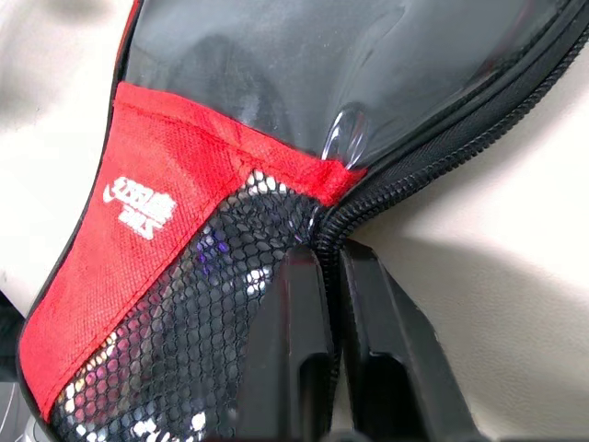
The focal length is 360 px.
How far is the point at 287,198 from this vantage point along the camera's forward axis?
0.099m

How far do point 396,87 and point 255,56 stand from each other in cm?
5.1

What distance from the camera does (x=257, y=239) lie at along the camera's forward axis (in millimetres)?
104

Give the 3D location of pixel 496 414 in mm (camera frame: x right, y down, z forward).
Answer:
(49, 46, 85)

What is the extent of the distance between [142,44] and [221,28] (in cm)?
4.8

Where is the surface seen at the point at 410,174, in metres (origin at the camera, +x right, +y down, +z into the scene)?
(0.028, -0.011, 0.084)

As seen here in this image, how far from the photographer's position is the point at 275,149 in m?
0.103

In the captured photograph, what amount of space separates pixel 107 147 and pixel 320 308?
0.400 feet

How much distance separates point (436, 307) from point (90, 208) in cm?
13.2

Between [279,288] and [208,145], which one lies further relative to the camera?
[208,145]

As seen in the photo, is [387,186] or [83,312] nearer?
[387,186]

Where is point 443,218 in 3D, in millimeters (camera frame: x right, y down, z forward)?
(42, -1, 98)

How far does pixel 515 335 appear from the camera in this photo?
0.087 m

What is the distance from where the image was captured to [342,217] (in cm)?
8.5

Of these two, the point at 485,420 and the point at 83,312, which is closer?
the point at 485,420

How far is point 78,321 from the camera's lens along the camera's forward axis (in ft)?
0.443

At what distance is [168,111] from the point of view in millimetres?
130

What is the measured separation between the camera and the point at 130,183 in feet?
0.438

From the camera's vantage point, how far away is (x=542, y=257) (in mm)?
87

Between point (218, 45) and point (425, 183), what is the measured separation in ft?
0.289

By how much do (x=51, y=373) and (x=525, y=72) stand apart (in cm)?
17.6
